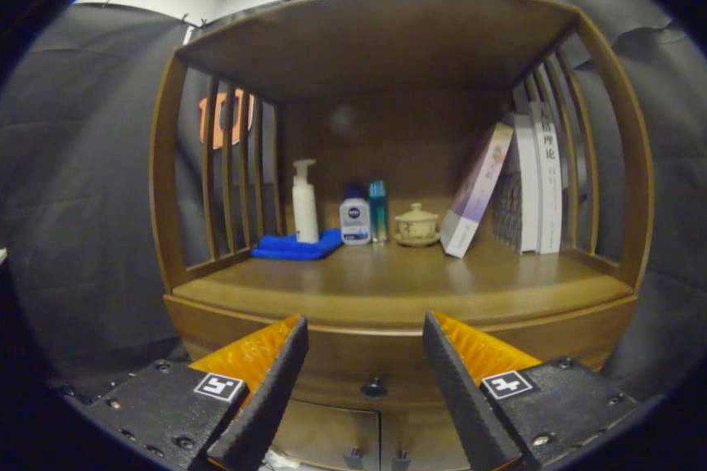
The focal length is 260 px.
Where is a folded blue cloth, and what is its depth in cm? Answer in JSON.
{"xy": [296, 246], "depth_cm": 43.5}
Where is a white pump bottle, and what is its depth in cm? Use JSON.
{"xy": [304, 201], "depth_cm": 49.6}
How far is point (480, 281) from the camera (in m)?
0.27
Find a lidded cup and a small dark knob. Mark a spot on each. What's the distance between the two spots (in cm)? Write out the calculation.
Lidded cup: pixel (416, 224), depth ≈ 45.4 cm
Small dark knob: pixel (373, 387), depth ≈ 19.1 cm
Offset in the image plane ≈ 18.1 cm
Depth offset = 45.4 − 19.1 = 26.3 cm
Straight-line distance = √(offset in the image plane² + depth offset²) = √(18.1² + 26.3²) = 31.9 cm
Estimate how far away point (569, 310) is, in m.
0.16
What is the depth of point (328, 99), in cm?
53.3
